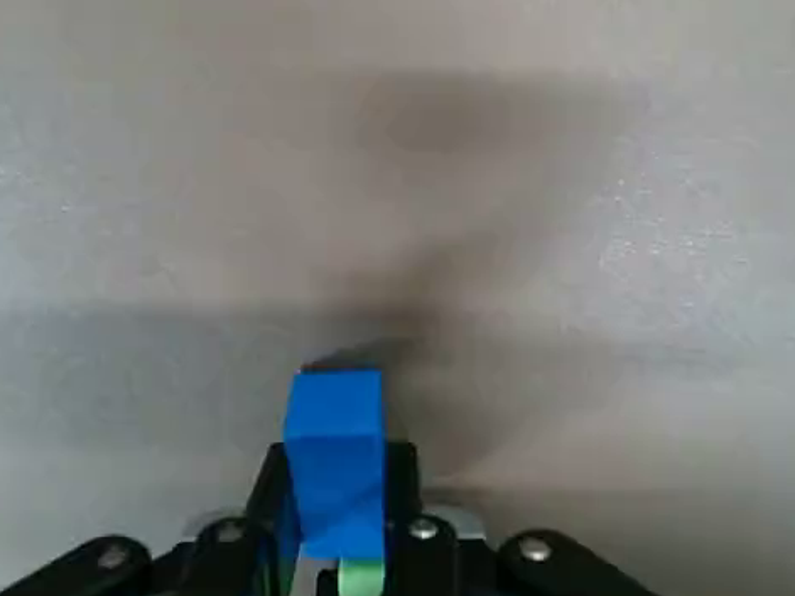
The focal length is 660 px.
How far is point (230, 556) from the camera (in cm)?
10.3
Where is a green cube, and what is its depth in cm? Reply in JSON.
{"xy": [356, 595], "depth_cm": 13.8}
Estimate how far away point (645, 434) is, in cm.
14.7
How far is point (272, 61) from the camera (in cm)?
11.5
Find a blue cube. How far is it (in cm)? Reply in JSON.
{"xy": [336, 451], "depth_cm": 12.3}
